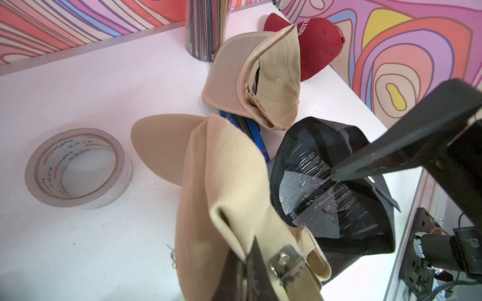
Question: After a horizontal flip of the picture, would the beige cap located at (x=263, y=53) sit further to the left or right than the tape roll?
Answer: left

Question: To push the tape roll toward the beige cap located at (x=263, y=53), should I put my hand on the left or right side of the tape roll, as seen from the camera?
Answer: left

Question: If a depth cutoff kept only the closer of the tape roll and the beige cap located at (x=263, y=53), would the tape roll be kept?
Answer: yes

